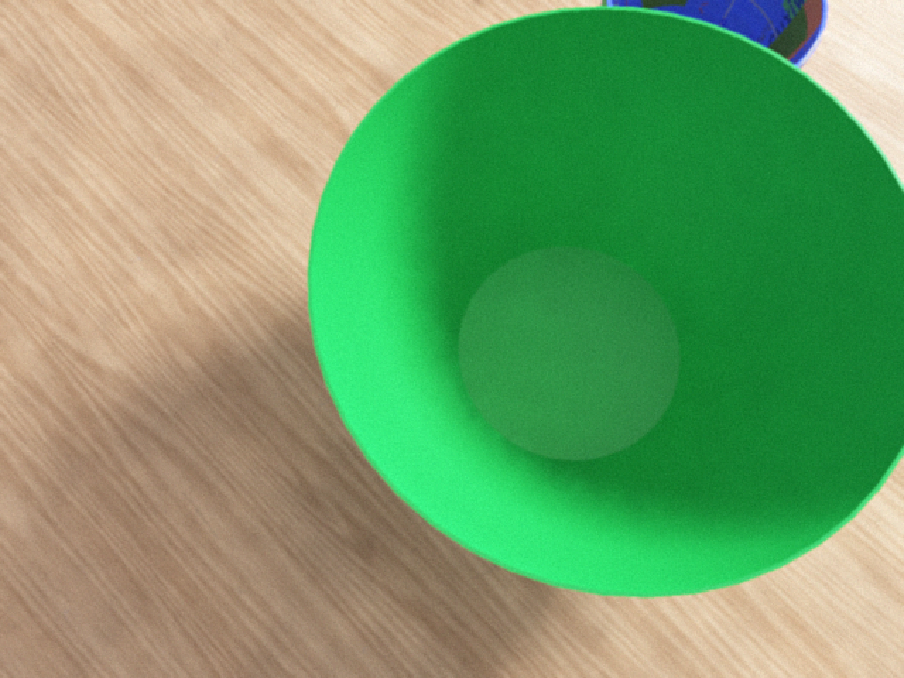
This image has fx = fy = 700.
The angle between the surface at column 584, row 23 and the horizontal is 84°.
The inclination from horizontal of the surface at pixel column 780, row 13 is 81°.
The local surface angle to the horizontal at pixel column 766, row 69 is 84°.
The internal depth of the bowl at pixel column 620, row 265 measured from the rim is 11.2 cm.
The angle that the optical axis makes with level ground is 74°.
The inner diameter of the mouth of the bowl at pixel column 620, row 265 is 21.8 cm.
